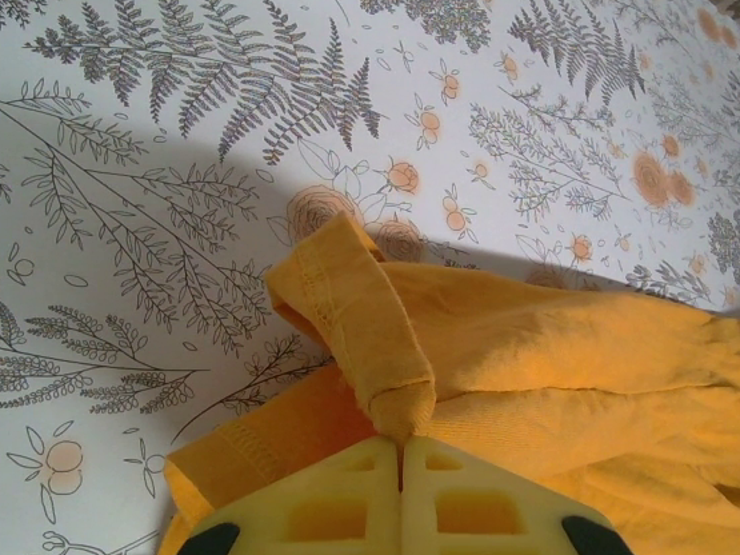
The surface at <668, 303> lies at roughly 0.32 meters from the camera.
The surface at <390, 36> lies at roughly 0.30 meters from the camera.
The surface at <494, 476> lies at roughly 0.07 meters from the camera.
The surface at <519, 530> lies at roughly 0.06 meters from the camera.
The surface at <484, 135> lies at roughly 0.32 meters from the camera.
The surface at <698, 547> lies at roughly 0.30 meters from the camera.
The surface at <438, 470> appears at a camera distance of 0.08 meters.
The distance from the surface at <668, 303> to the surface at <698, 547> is 0.15 meters.
